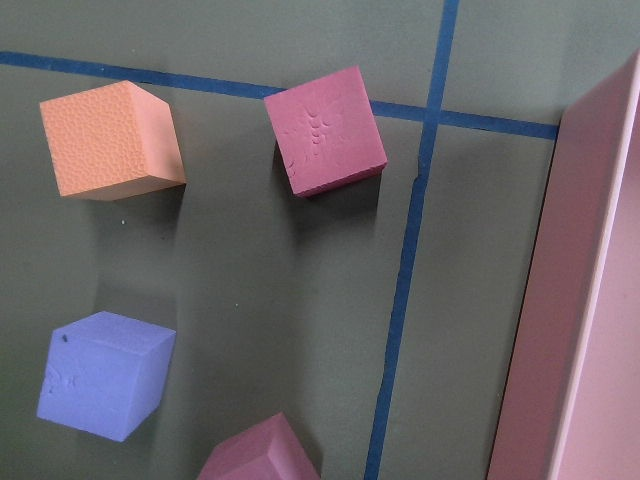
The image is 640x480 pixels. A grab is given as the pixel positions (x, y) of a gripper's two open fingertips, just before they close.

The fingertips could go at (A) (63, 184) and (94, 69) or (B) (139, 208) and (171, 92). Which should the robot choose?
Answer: B

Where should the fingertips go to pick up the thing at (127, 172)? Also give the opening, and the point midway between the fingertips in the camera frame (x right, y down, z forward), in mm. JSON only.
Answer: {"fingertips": [[96, 86], [130, 210]], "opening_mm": 87, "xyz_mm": [-142, -61, 315]}

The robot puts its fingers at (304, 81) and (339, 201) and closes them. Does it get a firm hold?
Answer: Yes

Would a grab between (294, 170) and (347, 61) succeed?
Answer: No

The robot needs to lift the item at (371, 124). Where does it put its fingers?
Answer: [[270, 159], [388, 118]]

